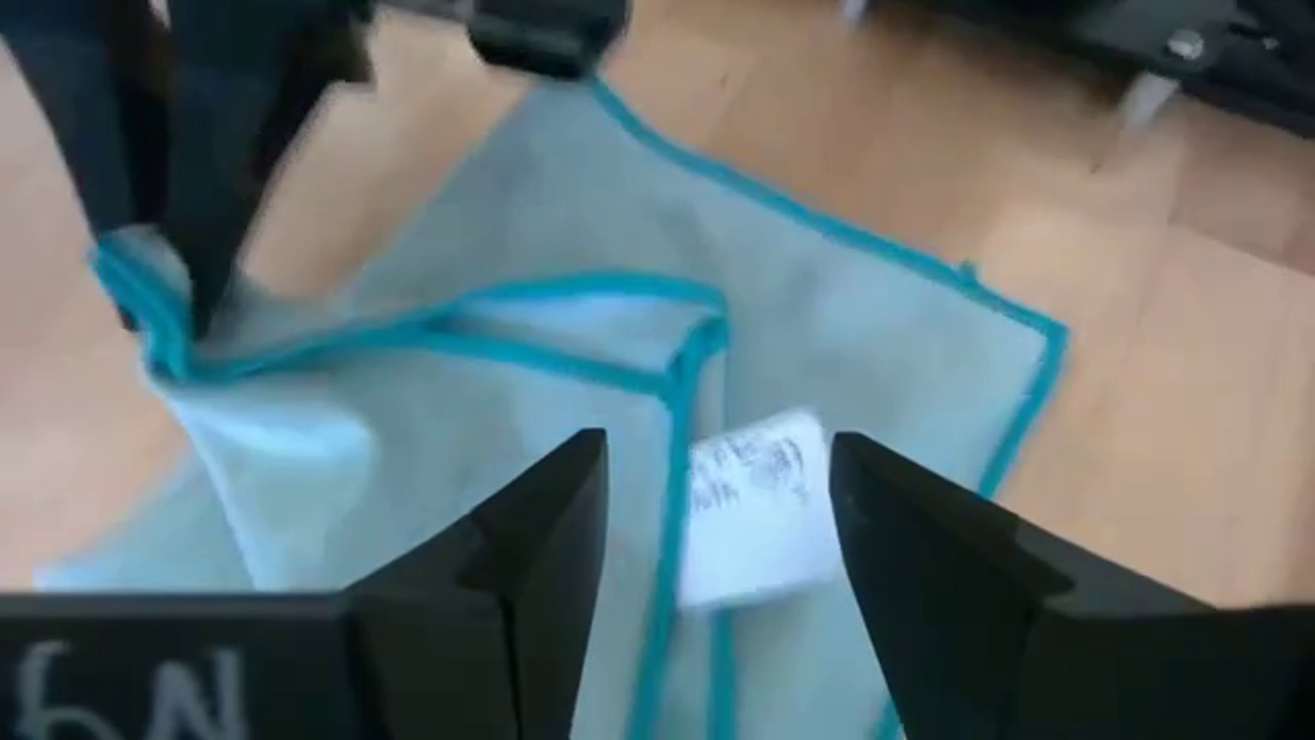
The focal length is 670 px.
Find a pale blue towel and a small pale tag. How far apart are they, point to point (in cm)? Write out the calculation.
Pale blue towel: pixel (613, 290), depth: about 20.1 cm
Small pale tag: pixel (761, 527), depth: about 16.9 cm
Offset in the image plane: about 7.4 cm
Depth offset = 20.1 - 16.9 = 3.2 cm
Straight-line distance = sqrt(offset in the image plane^2 + depth offset^2) = sqrt(7.4^2 + 3.2^2) = 8.1 cm
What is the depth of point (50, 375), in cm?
20.1
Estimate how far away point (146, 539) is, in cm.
17.6
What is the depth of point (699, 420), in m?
0.185
